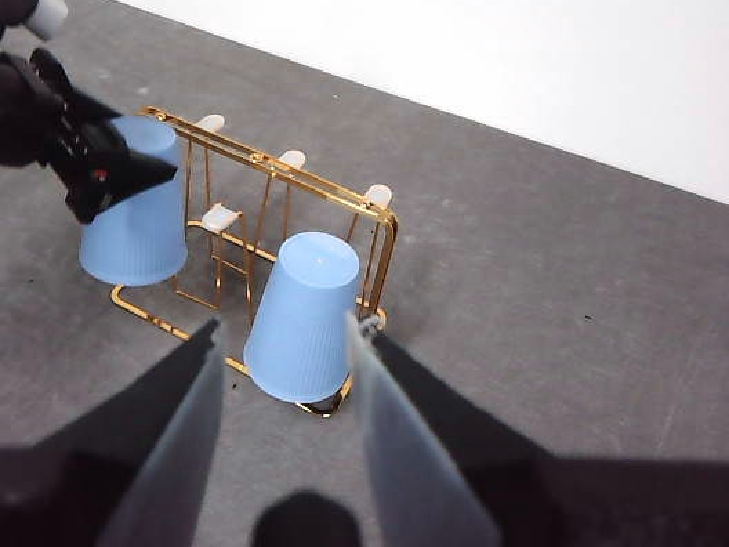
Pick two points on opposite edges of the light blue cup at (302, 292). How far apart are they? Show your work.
Physical span ~ 12.5 cm
Edge pixels: (290, 401), (310, 232)
Span in the image = sqrt((310 - 290)**2 + (401 - 232)**2) = 170 px
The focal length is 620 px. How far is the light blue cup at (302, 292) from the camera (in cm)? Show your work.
Distance from the camera = focal length * physical span / span in the image = 620 * 12.5 / 170 = 45.6 cm
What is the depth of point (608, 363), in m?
0.553
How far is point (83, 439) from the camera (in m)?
0.080
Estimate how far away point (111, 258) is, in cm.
46.4
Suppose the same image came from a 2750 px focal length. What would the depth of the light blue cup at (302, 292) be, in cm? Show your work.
Distance from the camera = focal length * physical span / span in the image = 2750 * 12.5 / 170 = 202.2 cm
